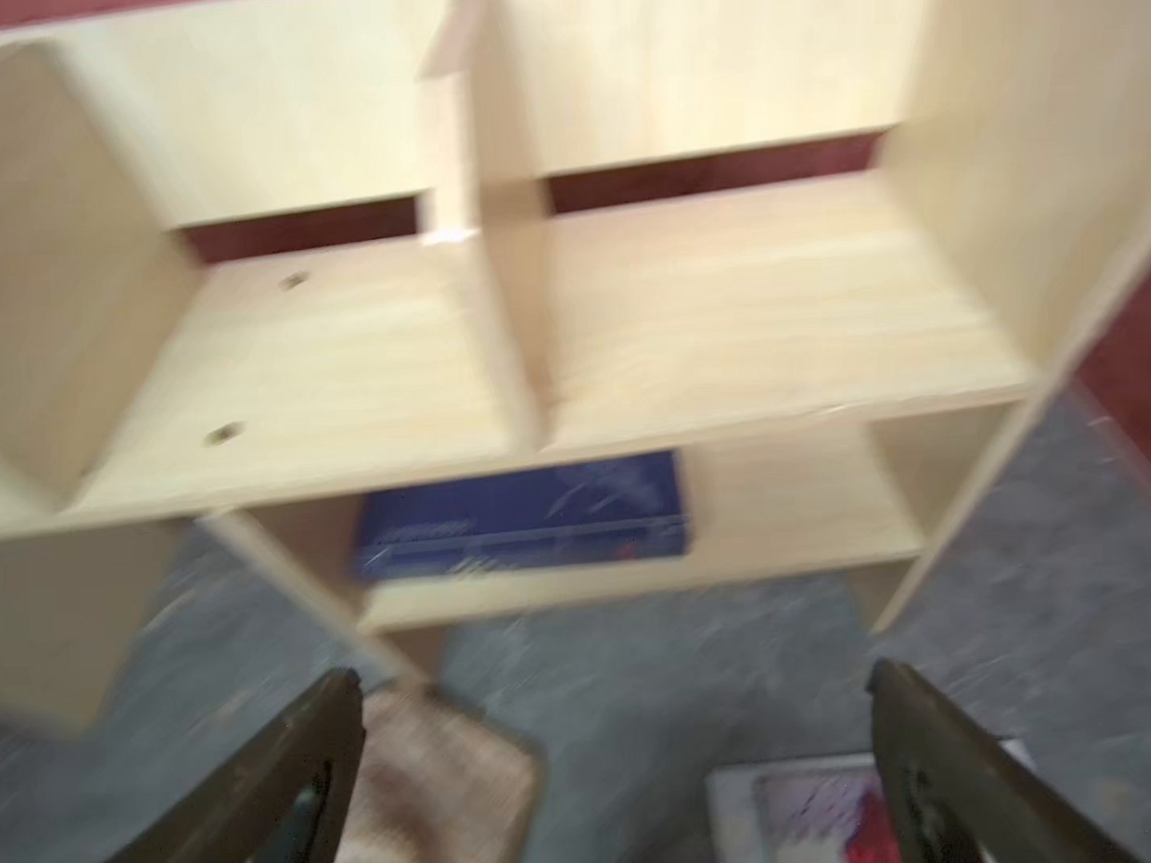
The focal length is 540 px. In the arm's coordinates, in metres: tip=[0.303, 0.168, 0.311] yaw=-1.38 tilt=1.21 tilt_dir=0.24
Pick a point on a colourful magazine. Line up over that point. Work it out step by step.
Colourful magazine: at (806, 809)
Going straight down, the gripper lands at: (675, 856)
Gap right in the image ≈ 0.080 m
Gap up in the image ≈ 0.021 m
Image right, in the arm's axes = (cos(yaw), sin(yaw)) = (cos(-1.38), sin(-1.38)) = (0.190, -0.982)
Image up, in the arm's axes = (-sin(yaw), cos(yaw)) = (0.982, 0.190)
Move = gap right × image right + gap up × image up = 0.080 × (0.190, -0.982) + 0.021 × (0.982, 0.190) = (0.036, -0.075) m
Target = tip + move = (0.303, 0.168) + (0.036, -0.075) = (0.339, 0.093) m
Length of the move = √(0.036² + (-0.075)²) = 0.083 m
Lined up to begin with (within 0.02 m)? 0.083 ≥ 0.02, so no
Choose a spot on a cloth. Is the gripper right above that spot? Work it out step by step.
Cloth: at (448, 785)
Going straight down, the gripper lands at: (675, 856)
Gap right in the image ≈ -0.139 m
Gap up in the image ≈ 0.032 m
Image right, in the arm's axes = (cos(yaw), sin(yaw)) = (cos(-1.38), sin(-1.38)) = (0.190, -0.982)
Image up, in the arm's axes = (-sin(yaw), cos(yaw)) = (0.982, 0.190)
Move = gap right × image right + gap up × image up = -0.139 × (0.190, -0.982) + 0.032 × (0.982, 0.190) = (0.005, 0.143) m
Target = tip + move = (0.303, 0.168) + (0.005, 0.143) = (0.308, 0.311) m
Length of the move = √(0.005² + 0.143²) = 0.143 m
Lined up (within 0.02 m)? 0.143 ≥ 0.02, so no
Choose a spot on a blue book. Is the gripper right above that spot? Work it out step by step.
Blue book: at (523, 520)
Going straight down, the gripper lands at: (675, 856)
Gap right in the image ≈ -0.068 m
Gap up in the image ≈ 0.123 m
Image right, in the arm's axes = (cos(yaw), sin(yaw)) = (cos(-1.38), sin(-1.38)) = (0.190, -0.982)
Image up, in the arm's axes = (-sin(yaw), cos(yaw)) = (0.982, 0.190)
Move = gap right × image right + gap up × image up = -0.068 × (0.190, -0.982) + 0.123 × (0.982, 0.190) = (0.108, 0.090) m
Target = tip + move = (0.303, 0.168) + (0.108, 0.090) = (0.411, 0.258) m
Length of the move = √(0.108² + 0.090²) = 0.141 m
Lined up (within 0.02 m)? 0.141 ≥ 0.02, so no
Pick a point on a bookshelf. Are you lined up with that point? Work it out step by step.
Bookshelf: at (681, 296)
Going straight down, the gripper lands at: (675, 856)
Gap right in the image ≈ 0.026 m
Gap up in the image ≈ 0.175 m
Image right, in the arm's axes = (cos(yaw), sin(yaw)) = (cos(-1.38), sin(-1.38)) = (0.190, -0.982)
Image up, in the arm's axes = (-sin(yaw), cos(yaw)) = (0.982, 0.190)
Move = gap right × image right + gap up × image up = 0.026 × (0.190, -0.982) + 0.175 × (0.982, 0.190) = (0.177, 0.008) m
Target = tip + move = (0.303, 0.168) + (0.177, 0.008) = (0.480, 0.176) m
Length of the move = √(0.177² + 0.008²) = 0.177 m
Lined up (within 0.02 m)? 0.177 ≥ 0.02, so no
